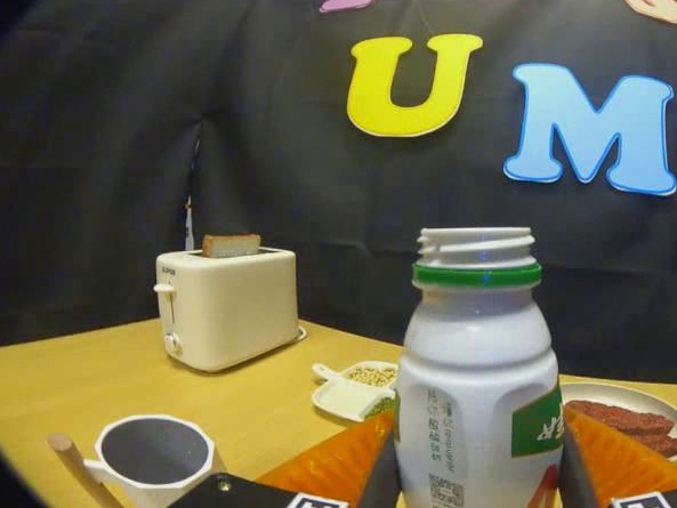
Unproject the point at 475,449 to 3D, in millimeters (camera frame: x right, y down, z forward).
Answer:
(32, 62, 84)

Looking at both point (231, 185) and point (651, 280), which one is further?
point (231, 185)

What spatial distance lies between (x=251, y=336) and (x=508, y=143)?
1.862 ft

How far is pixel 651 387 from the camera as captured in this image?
14.16 inches

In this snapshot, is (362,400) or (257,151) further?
(257,151)

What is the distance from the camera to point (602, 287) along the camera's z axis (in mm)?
528

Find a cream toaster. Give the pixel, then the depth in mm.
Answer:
[226,305], 469 mm

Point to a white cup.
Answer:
[155,461]

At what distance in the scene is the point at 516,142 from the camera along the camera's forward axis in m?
0.599

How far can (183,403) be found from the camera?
35.6 centimetres

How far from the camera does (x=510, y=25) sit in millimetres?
595

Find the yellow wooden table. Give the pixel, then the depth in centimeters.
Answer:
(247, 410), 36.1 centimeters

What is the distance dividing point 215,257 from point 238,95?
644 millimetres

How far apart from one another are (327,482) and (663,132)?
76.2cm

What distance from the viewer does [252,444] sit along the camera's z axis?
0.966 ft

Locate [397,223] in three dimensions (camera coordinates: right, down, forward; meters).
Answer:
(0.112, -0.068, 0.714)

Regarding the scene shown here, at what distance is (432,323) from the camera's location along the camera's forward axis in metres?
0.098

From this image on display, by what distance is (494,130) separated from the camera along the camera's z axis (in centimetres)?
61.9

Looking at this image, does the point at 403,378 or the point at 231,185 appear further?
the point at 231,185

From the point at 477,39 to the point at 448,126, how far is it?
0.246m
